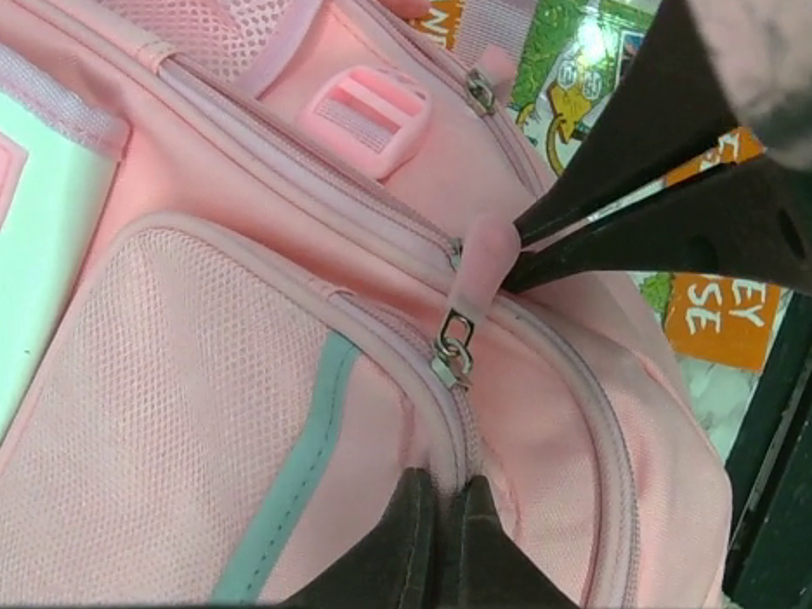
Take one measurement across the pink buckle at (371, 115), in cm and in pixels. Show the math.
True span ≈ 3.2 cm
Edge pixels: (328, 84), (416, 148)
Span in pixels = sqrt((416 - 328)^2 + (148 - 84)^2) = 109 px
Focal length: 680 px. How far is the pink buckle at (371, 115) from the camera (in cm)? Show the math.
Distance = focal length * true span / span in pixels = 680 * 3.2 / 109 = 20.0 cm
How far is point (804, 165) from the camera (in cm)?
8.1
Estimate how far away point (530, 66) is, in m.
0.263
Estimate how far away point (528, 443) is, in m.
0.158
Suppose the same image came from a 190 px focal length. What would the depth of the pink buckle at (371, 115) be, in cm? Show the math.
Distance = focal length * true span / span in pixels = 190 * 3.2 / 109 = 5.6 cm
